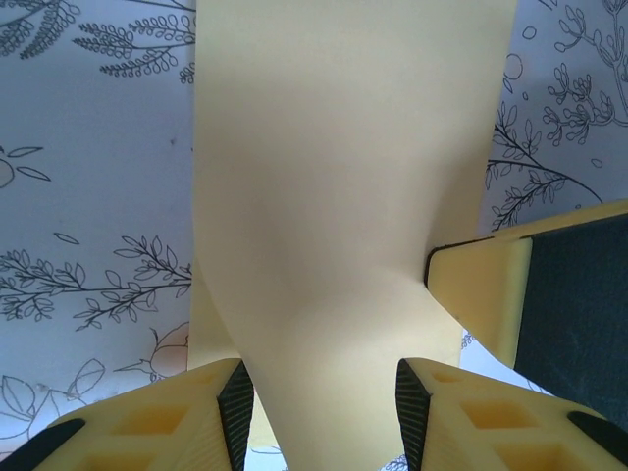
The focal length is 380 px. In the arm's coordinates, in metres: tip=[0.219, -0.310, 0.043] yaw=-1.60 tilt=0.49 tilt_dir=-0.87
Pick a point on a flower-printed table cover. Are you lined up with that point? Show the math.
Flower-printed table cover: at (96, 73)
Going straight down, the gripper lands at: (289, 334)
Offset right in the picture ~ -0.047 m
Offset up in the picture ~ 0.075 m
Picture right, in the arm's axes = (cos(yaw), sin(yaw)) = (cos(-1.60), sin(-1.60)) = (-0.029, -1.000)
Picture up, in the arm's axes = (-sin(yaw), cos(yaw)) = (1.000, -0.029)
Move = offset right * picture right + offset up * picture up = -0.047 * (-0.029, -1.000) + 0.075 * (1.000, -0.029) = (0.076, 0.045) m
New position = tip + move = (0.219, -0.310) + (0.076, 0.045) = (0.295, -0.265) m
Distance to move = sqrt(0.076**2 + 0.045**2) = 0.088 m
Lined up (within 0.02 m)? 0.088 >= 0.02, so no
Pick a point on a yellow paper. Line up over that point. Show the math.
Yellow paper: at (345, 113)
Going straight down, the gripper lands at: (289, 334)
Offset right in the picture ~ 0.020 m
Offset up in the picture ~ 0.068 m
Picture right, in the arm's axes = (cos(yaw), sin(yaw)) = (cos(-1.60), sin(-1.60)) = (-0.029, -1.000)
Picture up, in the arm's axes = (-sin(yaw), cos(yaw)) = (1.000, -0.029)
Move = offset right * picture right + offset up * picture up = 0.020 * (-0.029, -1.000) + 0.068 * (1.000, -0.029) = (0.067, -0.022) m
New position = tip + move = (0.219, -0.310) + (0.067, -0.022) = (0.286, -0.332) m
Distance to move = sqrt(0.067**2 + (-0.022)**2) = 0.071 m
Already lined up (within 0.02 m)? 0.071 >= 0.02, so no
